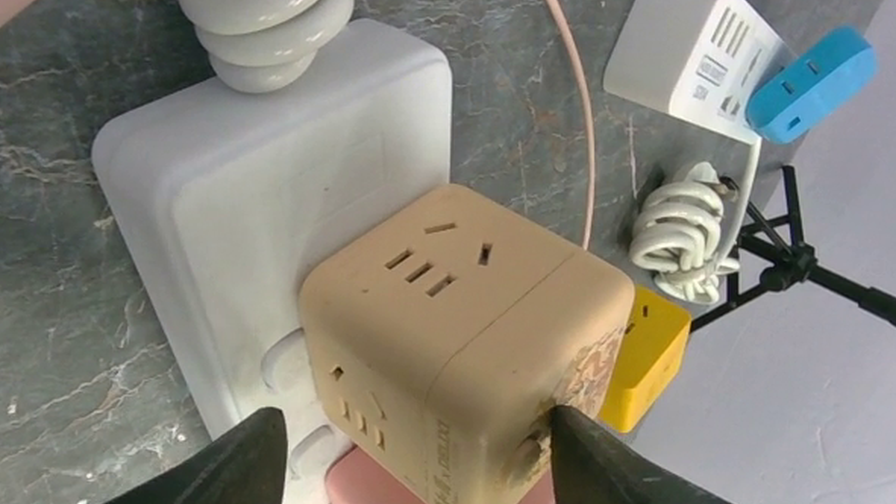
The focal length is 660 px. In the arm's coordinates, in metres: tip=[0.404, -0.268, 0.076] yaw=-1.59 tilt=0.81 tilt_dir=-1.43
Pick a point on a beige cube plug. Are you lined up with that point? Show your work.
Beige cube plug: at (463, 313)
Where the gripper would land if it went straight down: (414, 416)
Error right in the picture ≈ 0.012 m
Error up in the picture ≈ 0.026 m
Picture right, in the arm's axes = (cos(yaw), sin(yaw)) = (cos(-1.59), sin(-1.59)) = (-0.019, -1.000)
Picture up, in the arm's axes = (-sin(yaw), cos(yaw)) = (1.000, -0.019)
Move = error right × picture right + error up × picture up = 0.012 × (-0.019, -1.000) + 0.026 × (1.000, -0.019) = (0.026, -0.012) m
Goal = tip + move = (0.404, -0.268) + (0.026, -0.012) = (0.430, -0.280) m
Length of the move = √(0.026² + (-0.012)²) = 0.029 m
Lined up (within 0.02 m)? 0.029 ≥ 0.02, so no
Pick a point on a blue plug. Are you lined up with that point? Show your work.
Blue plug: at (820, 81)
Where the gripper would land if it went straight down: (414, 416)
Error right in the picture ≈ 0.274 m
Error up in the picture ≈ -0.007 m, after correcting for the viewing angle (in raw pixels, the point is above the landing spot)
Picture right, in the arm's axes = (cos(yaw), sin(yaw)) = (cos(-1.59), sin(-1.59)) = (-0.019, -1.000)
Picture up, in the arm's axes = (-sin(yaw), cos(yaw)) = (1.000, -0.019)
Move = error right × picture right + error up × picture up = 0.274 × (-0.019, -1.000) + (-0.007) × (1.000, -0.019) = (-0.012, -0.274) m
Goal = tip + move = (0.404, -0.268) + (-0.012, -0.274) = (0.392, -0.542) m
Length of the move = √((-0.012)² + (-0.274)²) = 0.274 m
Lined up (within 0.02 m)? 0.274 ≥ 0.02, so no
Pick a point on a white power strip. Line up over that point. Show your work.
White power strip: at (249, 179)
Where the gripper would land if it went straight down: (414, 416)
Error right in the picture ≈ -0.010 m
Error up in the picture ≈ 0.052 m
Picture right, in the arm's axes = (cos(yaw), sin(yaw)) = (cos(-1.59), sin(-1.59)) = (-0.019, -1.000)
Picture up, in the arm's axes = (-sin(yaw), cos(yaw)) = (1.000, -0.019)
Move = error right × picture right + error up × picture up = -0.010 × (-0.019, -1.000) + 0.052 × (1.000, -0.019) = (0.052, 0.009) m
Goal = tip + move = (0.404, -0.268) + (0.052, 0.009) = (0.456, -0.259) m
Length of the move = √(0.052² + 0.009²) = 0.053 m
Already lined up (within 0.02 m)? 0.053 ≥ 0.02, so no
